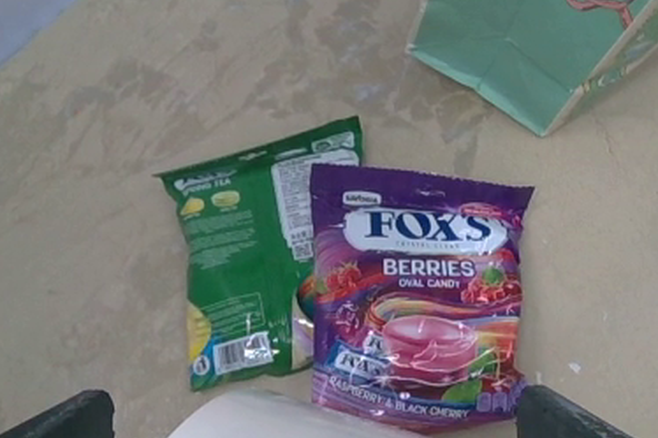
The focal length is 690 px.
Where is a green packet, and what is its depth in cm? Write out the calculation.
Location: (241, 203)
Edge pixels: (259, 146), (292, 371)
Apparent size = sqrt((292 - 259)^2 + (371 - 146)^2) = 227 px
Actual size: about 15.0 cm
Depth = focal length * actual size / apparent size = 690 * 15.0 / 227 = 45.6 cm
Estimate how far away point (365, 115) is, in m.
0.478
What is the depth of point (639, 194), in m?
0.433
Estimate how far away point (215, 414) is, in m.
0.217
